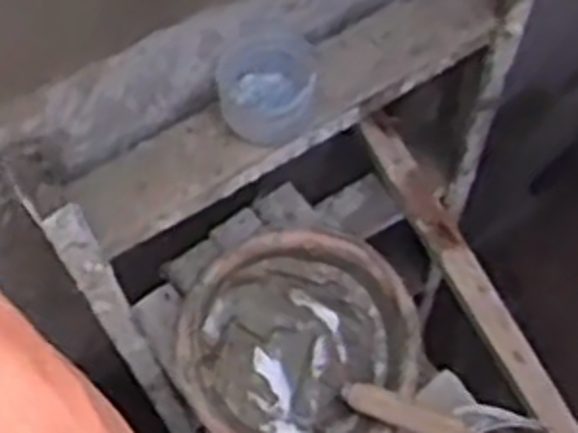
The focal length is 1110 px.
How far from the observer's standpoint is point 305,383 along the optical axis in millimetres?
1256

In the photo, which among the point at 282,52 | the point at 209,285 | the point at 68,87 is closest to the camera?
the point at 68,87

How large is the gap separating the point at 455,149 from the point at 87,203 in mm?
653

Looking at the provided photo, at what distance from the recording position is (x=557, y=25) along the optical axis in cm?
179.4

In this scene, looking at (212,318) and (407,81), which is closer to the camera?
(407,81)

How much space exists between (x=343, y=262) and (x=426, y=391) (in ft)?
0.742

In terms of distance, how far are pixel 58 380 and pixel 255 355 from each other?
0.832m

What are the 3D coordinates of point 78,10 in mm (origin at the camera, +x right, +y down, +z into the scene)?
(-148, -146, 774)

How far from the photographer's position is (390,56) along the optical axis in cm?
106.7

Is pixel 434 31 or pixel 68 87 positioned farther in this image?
pixel 434 31

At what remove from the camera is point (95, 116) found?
37.26 inches

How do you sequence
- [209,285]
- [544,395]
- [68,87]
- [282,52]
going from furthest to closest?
[544,395] → [209,285] → [282,52] → [68,87]

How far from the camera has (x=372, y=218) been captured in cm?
146.7

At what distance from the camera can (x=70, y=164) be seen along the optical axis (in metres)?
1.013

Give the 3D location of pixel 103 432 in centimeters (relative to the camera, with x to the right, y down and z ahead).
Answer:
(-7.3, 8.5, 43.0)

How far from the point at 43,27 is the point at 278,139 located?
31.7 centimetres

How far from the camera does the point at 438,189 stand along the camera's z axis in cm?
146.4

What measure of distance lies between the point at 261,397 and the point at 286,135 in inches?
13.95

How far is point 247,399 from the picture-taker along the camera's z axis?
1.245 meters

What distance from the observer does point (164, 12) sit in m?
0.857

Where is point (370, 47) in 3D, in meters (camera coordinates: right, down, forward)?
(0.077, -0.161, 1.067)

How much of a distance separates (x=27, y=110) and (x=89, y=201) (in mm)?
145

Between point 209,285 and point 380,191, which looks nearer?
point 209,285
